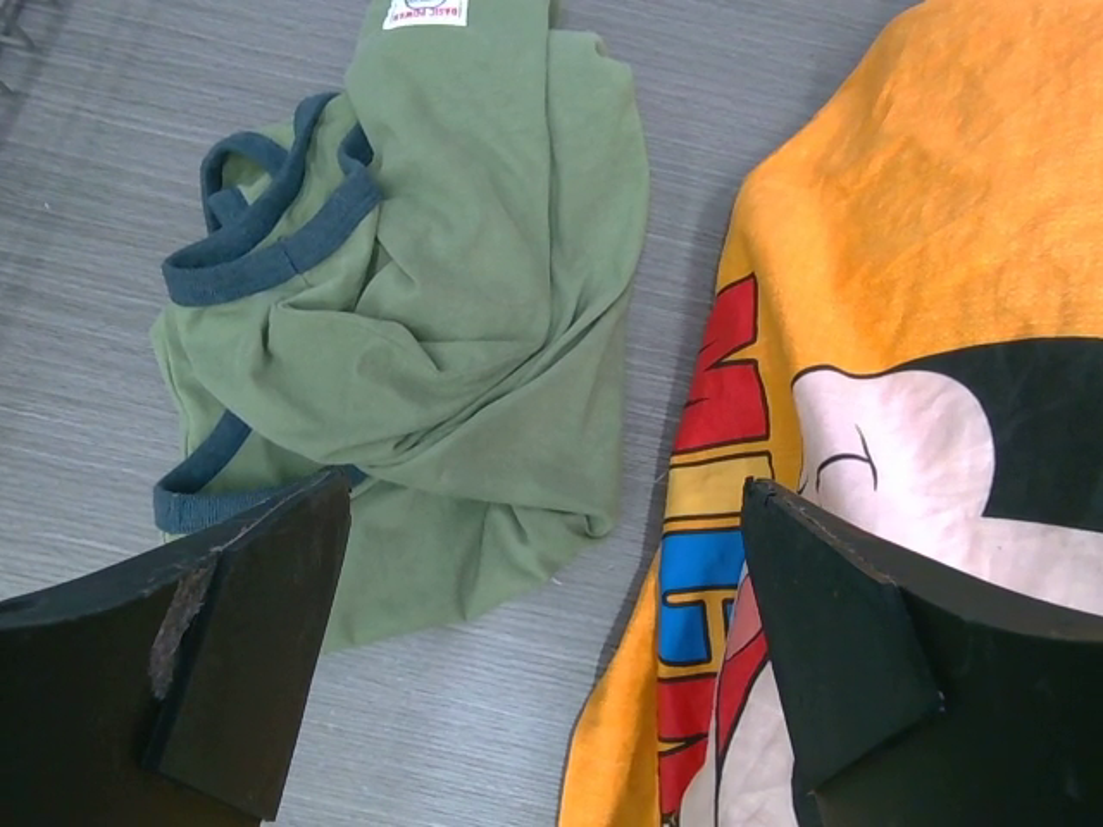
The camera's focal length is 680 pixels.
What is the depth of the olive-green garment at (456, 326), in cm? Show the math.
Actual span: about 20.3 cm
Opposite edges: (171, 298), (623, 343)
Span in the image = sqrt((623 - 171)^2 + (343 - 298)^2) = 454 px
Depth = focal length * actual span / span in the image = 680 * 20.3 / 454 = 30.4 cm
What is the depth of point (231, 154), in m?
0.324
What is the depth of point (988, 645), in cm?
6.5
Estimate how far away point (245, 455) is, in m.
0.316
